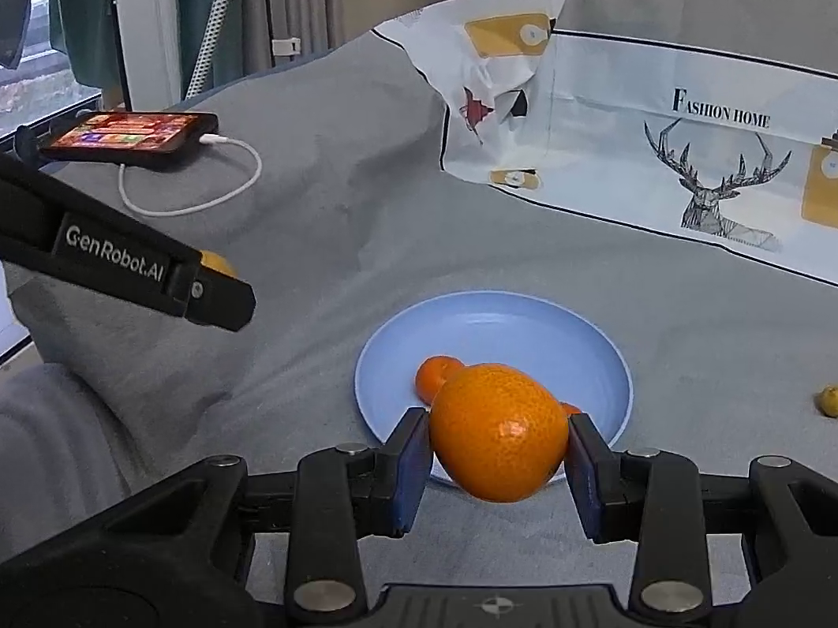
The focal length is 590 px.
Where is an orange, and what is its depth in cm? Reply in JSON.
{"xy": [498, 432], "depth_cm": 12.2}
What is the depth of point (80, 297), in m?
0.305
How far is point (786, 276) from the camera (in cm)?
57.8
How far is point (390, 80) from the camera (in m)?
0.592
